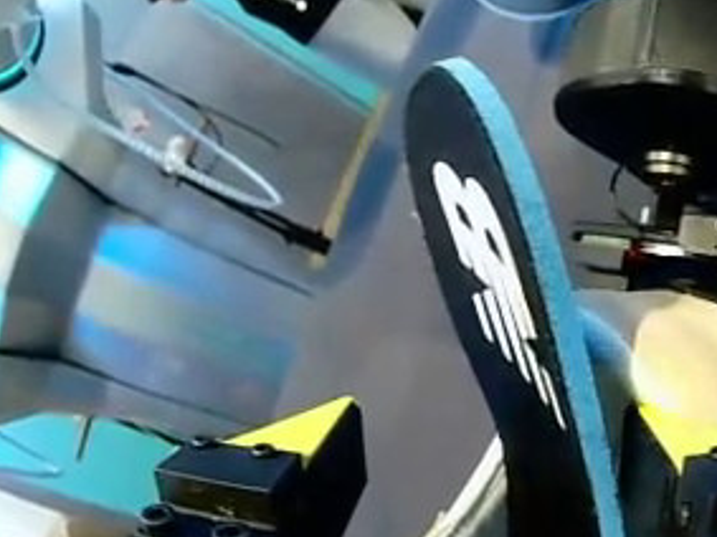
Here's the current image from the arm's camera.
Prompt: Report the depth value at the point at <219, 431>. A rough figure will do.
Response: Maybe 81 cm.

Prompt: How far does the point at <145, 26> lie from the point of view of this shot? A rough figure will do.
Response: It's 198 cm away.

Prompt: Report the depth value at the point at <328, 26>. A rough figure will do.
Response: Its depth is about 111 cm.

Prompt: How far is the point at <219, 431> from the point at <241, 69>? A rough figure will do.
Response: The distance is about 181 cm.

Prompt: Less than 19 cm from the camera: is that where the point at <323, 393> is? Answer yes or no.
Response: No

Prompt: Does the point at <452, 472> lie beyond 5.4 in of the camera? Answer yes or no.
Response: Yes

